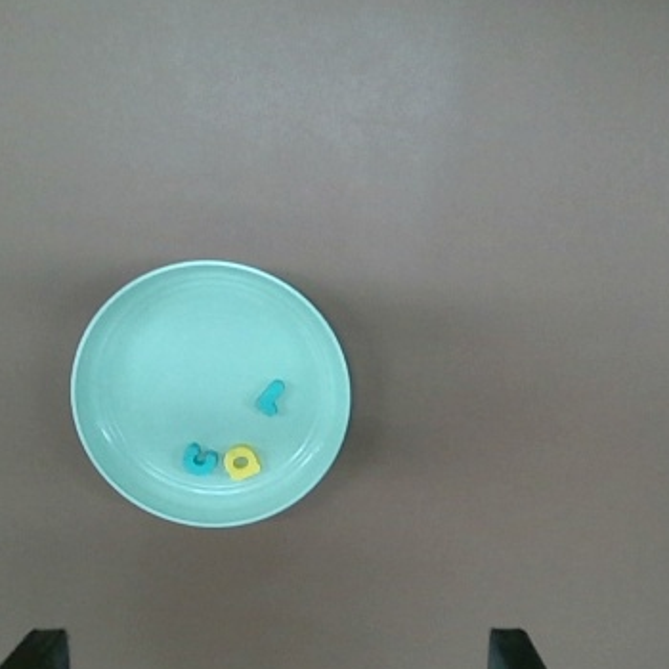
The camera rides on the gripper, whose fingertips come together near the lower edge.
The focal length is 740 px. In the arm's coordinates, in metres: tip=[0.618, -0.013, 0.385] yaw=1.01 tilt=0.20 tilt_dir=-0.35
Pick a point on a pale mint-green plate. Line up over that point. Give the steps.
Pale mint-green plate: pixel (178, 358)
Going straight down, the gripper lands at: (288, 308)
Gap right in the image ≈ -0.081 m
Gap up in the image ≈ -0.036 m
Image right, in the arm's axes = (cos(yaw), sin(yaw)) = (cos(1.01), sin(1.01)) = (0.532, 0.847)
Image up, in the arm's axes = (-sin(yaw), cos(yaw)) = (-0.847, 0.532)
Move = gap right × image right + gap up × image up = -0.081 × (0.532, 0.847) + (-0.036) × (-0.847, 0.532) = (-0.013, -0.088) m
New position = tip + move = (0.618, -0.013) + (-0.013, -0.088) = (0.605, -0.101) m
Length of the move = √((-0.013)² + (-0.088)²) = 0.089 m
Lined up before the move (within 0.02 m)? 0.089 ≥ 0.02, so no
